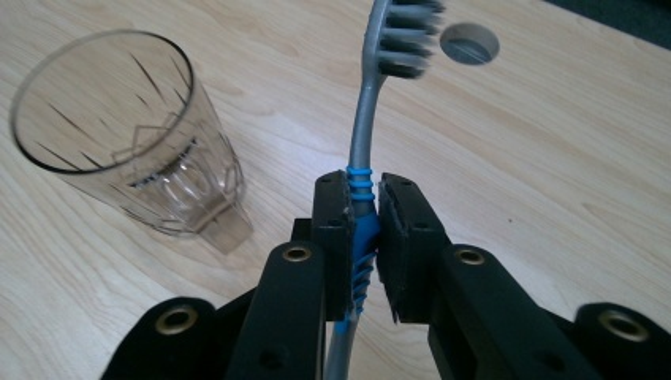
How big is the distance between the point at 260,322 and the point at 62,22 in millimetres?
390

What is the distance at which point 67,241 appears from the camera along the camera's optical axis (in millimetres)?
226

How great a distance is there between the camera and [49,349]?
199 mm

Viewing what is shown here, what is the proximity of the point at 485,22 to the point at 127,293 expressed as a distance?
0.35 metres

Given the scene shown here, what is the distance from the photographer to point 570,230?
0.22 metres

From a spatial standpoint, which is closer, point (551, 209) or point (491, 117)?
point (551, 209)

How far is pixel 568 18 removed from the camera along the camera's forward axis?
30.3 cm

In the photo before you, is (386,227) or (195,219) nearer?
(386,227)

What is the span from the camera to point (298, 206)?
0.762 ft

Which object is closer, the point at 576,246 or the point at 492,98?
the point at 576,246

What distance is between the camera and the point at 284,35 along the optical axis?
30.0cm

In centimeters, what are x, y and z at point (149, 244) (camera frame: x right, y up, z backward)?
(-12.1, -3.6, -22.4)

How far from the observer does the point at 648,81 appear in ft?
0.89

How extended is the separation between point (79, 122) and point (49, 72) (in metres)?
0.03

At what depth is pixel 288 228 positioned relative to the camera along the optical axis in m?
0.23

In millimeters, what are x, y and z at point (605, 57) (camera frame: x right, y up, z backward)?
(225, 110, -283)

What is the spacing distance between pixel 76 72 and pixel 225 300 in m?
0.14
